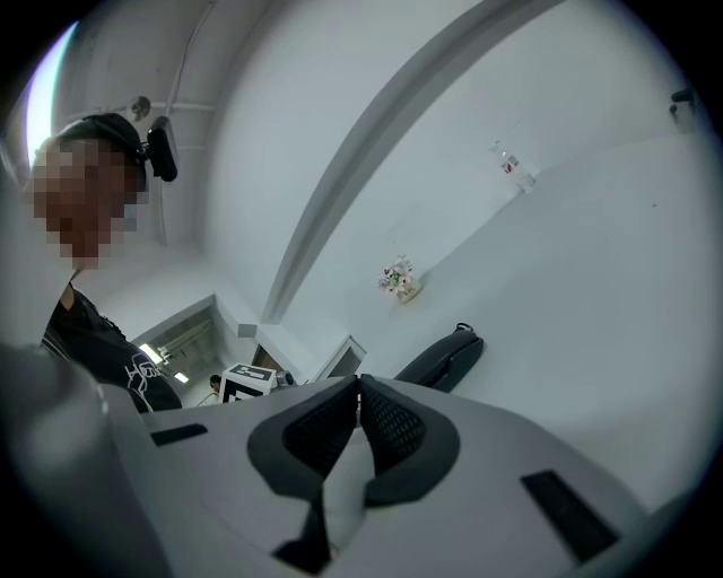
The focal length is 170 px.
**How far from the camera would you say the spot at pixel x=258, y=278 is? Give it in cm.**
130.8 centimetres

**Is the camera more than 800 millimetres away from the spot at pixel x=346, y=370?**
Yes

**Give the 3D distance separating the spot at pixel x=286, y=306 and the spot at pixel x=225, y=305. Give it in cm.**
73.0 centimetres

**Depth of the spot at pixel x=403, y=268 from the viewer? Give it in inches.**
27.3 inches

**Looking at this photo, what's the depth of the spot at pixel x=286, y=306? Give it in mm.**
1548 millimetres

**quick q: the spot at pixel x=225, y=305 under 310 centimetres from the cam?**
Yes

